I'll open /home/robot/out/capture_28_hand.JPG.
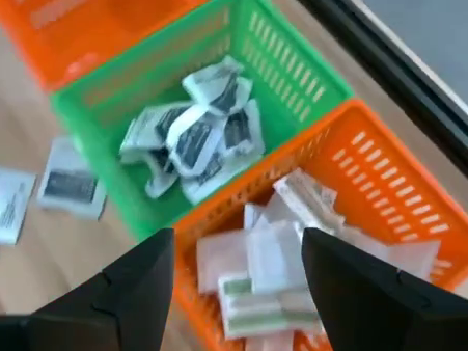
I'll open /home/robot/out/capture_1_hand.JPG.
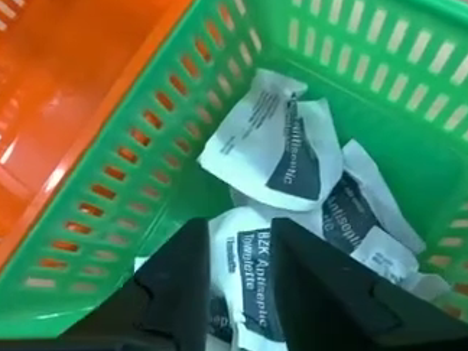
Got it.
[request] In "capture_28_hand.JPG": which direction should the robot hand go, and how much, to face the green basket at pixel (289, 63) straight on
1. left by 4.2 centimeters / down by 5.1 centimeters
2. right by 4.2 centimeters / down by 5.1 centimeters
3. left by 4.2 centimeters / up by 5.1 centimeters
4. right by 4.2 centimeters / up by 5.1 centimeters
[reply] 4. right by 4.2 centimeters / up by 5.1 centimeters
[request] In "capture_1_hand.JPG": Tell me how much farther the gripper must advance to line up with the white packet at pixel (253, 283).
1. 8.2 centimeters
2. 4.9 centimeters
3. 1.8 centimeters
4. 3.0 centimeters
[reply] 4. 3.0 centimeters
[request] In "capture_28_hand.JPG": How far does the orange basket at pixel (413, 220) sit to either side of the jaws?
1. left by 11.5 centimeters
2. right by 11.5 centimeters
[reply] 2. right by 11.5 centimeters
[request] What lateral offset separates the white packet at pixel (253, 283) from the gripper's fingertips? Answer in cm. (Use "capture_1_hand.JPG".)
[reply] Right by 0.6 centimeters
